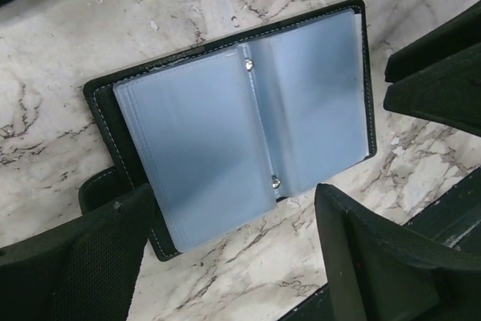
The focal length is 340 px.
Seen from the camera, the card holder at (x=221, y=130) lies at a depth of 17 cm.
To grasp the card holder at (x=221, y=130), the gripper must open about 10 cm.
